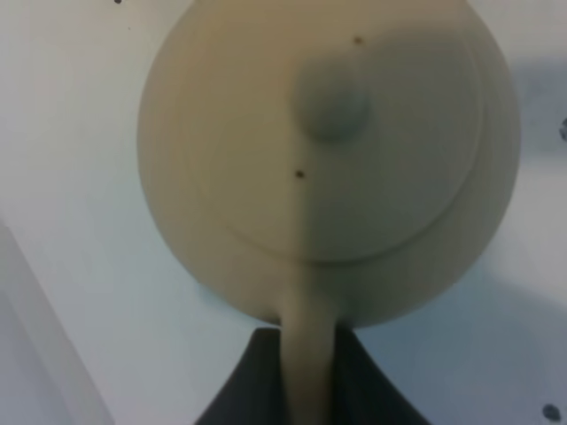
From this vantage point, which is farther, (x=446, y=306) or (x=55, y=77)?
(x=55, y=77)

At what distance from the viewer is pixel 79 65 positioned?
286mm

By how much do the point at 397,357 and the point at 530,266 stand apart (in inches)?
2.81

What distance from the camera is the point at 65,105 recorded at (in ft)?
0.985

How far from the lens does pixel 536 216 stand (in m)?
0.182

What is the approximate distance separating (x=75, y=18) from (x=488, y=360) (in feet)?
0.822

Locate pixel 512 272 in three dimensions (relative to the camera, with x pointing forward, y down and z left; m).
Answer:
(0.192, 0.022, -0.081)

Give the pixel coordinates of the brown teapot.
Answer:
(328, 150)

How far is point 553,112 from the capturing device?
0.171 meters

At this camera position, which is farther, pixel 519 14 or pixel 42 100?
pixel 42 100

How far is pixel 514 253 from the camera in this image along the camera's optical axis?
190 millimetres

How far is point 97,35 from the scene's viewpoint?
0.273 m

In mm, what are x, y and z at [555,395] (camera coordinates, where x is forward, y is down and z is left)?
(195, 66, -98)

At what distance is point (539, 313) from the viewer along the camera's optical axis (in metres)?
0.190

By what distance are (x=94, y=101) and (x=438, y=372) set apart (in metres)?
0.216

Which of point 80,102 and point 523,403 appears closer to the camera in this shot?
point 523,403

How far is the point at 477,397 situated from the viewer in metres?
0.215
